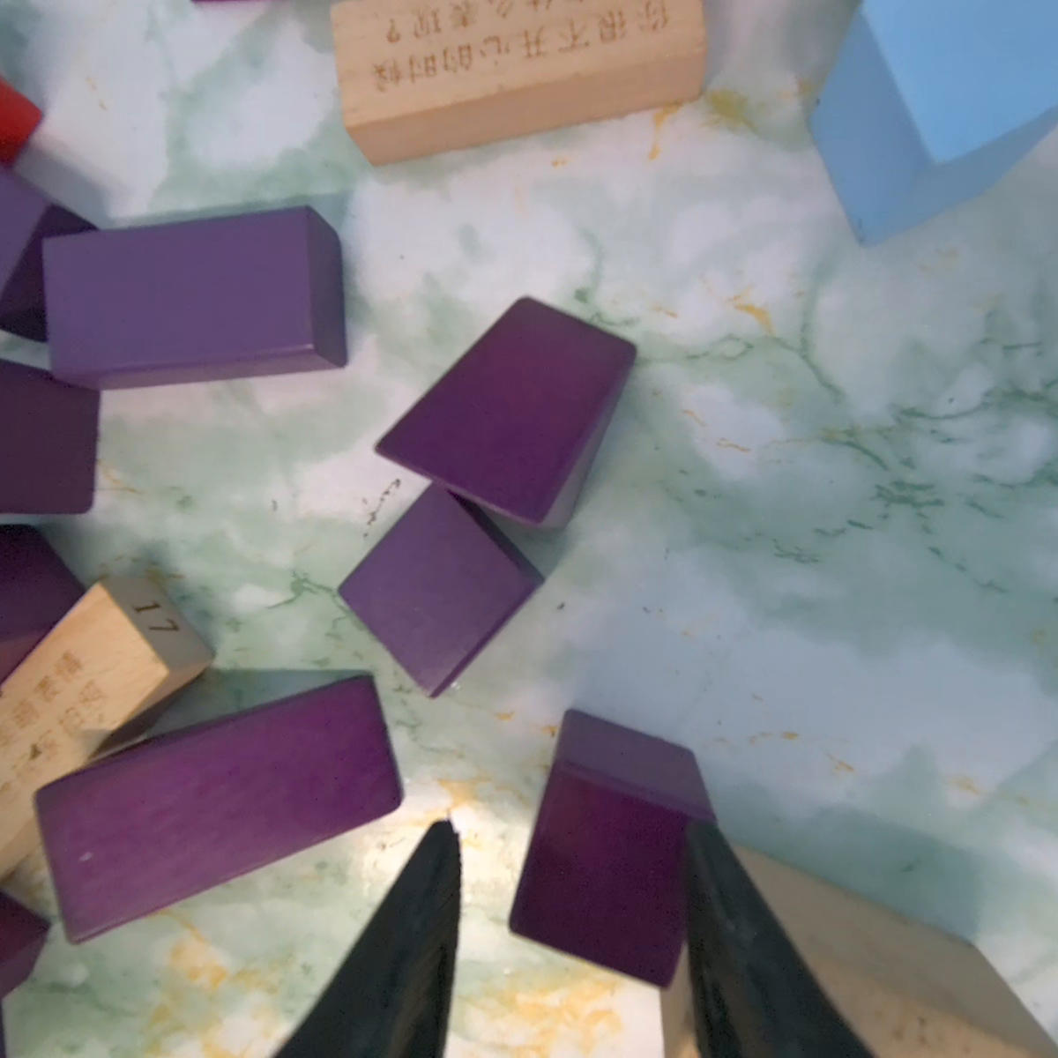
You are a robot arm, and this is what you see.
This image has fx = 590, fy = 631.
Q1. How far away from the viewer does the small purple brick seen at (236, 791) sit (inches)? Format: JSON
A1. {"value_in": 4.8}

Q2. Tell me the width of the small purple brick seen at (236, 791) in the real world. Give it in inches. Format: JSON
A2. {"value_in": 1.2}

Q3. What's the distance from my viewpoint to the plain tan wooden block seen at (454, 71) (inches)? Format: JSON
A3. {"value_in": 4.8}

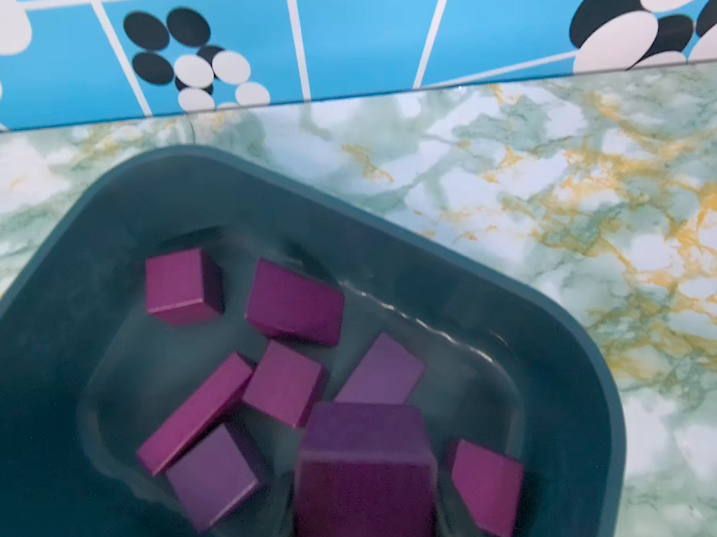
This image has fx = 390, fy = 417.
Q4. How far away from the viewer does the small purple brick seen at (295, 306) sit (inches)? Format: JSON
A4. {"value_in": 7.8}

